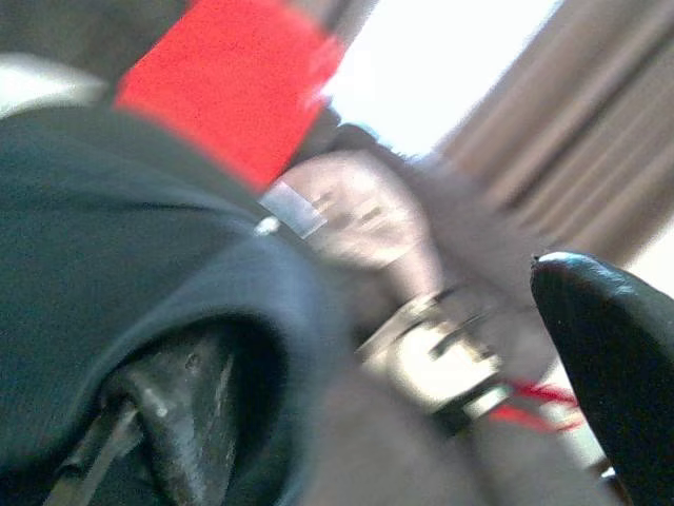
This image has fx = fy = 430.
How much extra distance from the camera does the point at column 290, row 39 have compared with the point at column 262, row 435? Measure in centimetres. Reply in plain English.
The point at column 290, row 39 sits deeper in the scene than the point at column 262, row 435, by 89.5 cm.
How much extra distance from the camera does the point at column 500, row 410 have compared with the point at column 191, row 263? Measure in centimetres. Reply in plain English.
The point at column 500, row 410 sits deeper in the scene than the point at column 191, row 263, by 94.9 cm.
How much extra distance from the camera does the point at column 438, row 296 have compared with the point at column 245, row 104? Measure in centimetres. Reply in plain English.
The point at column 438, row 296 sits deeper in the scene than the point at column 245, row 104, by 15.1 cm.
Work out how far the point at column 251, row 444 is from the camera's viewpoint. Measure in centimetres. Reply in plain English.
Relative to the camera, the point at column 251, row 444 sits at a depth of 7.5 cm.
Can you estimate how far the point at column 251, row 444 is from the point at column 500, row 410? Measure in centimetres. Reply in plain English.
The segment joining the point at column 500, row 410 and the point at column 251, row 444 has a length of 108.6 cm.
